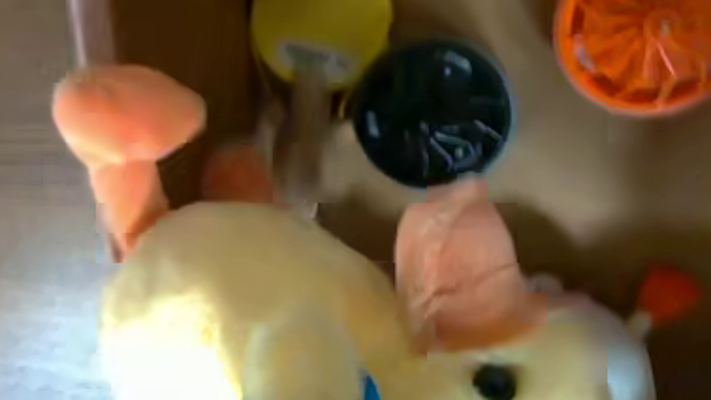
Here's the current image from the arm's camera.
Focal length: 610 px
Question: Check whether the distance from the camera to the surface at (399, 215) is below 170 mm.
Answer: no

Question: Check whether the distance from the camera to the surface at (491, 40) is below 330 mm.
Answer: yes

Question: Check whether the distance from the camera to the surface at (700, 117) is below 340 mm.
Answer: yes

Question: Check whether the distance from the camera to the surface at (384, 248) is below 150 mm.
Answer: no

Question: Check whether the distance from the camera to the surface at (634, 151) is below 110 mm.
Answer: no

